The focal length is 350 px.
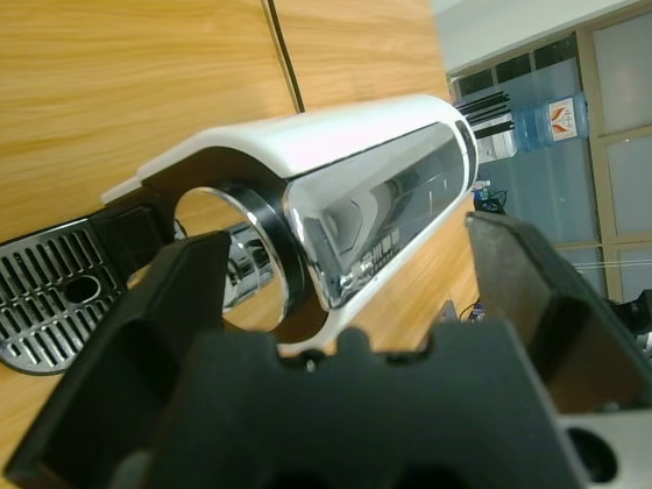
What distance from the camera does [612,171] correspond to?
7.131 feet

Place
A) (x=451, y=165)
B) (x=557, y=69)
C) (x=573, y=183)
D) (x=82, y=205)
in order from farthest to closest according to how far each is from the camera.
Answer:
(x=573, y=183), (x=557, y=69), (x=82, y=205), (x=451, y=165)

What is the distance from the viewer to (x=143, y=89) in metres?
0.296

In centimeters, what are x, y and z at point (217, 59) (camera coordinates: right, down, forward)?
(-10.7, -18.2, 35.2)

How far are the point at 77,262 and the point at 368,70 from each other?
0.514 metres

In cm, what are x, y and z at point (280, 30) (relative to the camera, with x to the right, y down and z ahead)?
(-5.4, -25.4, 42.4)

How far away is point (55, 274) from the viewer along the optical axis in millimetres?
215

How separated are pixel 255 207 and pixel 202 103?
26.2 cm

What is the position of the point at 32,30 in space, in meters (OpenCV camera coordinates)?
(-0.199, -0.145, 0.240)

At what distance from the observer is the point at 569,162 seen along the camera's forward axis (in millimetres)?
2279

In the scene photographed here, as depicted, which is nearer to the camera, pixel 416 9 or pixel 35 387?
pixel 35 387

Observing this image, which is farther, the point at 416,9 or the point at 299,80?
the point at 416,9

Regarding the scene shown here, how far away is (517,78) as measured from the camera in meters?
2.260

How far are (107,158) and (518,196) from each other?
276.9 cm

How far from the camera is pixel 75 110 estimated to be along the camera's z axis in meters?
0.256

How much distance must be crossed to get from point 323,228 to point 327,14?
0.496 metres

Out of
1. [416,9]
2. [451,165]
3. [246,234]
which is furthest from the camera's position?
[416,9]

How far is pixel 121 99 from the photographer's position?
28.1 cm

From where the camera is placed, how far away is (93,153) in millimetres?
262

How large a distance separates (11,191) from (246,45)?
0.870ft

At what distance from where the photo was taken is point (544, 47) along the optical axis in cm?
212.3

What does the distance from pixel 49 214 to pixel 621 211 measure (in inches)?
115.79

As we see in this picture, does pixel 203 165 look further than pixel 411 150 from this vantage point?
No
